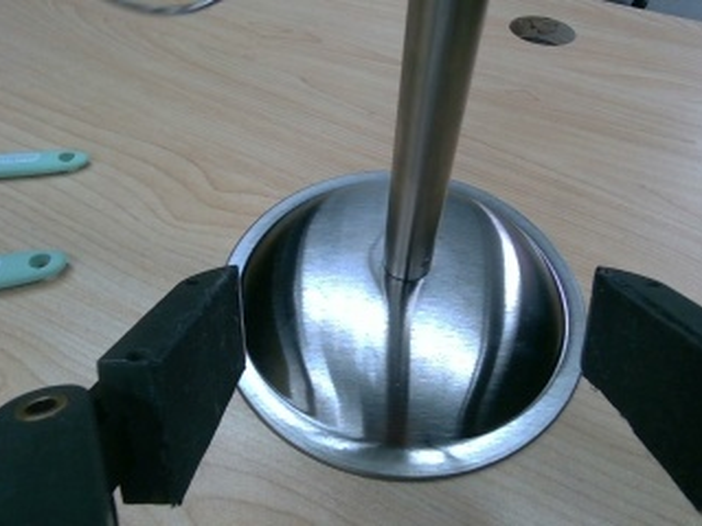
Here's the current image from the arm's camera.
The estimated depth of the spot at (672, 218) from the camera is 22.3 cm.
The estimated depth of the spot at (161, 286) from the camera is 19.7 cm.
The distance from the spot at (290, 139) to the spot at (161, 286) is 11.0 cm.
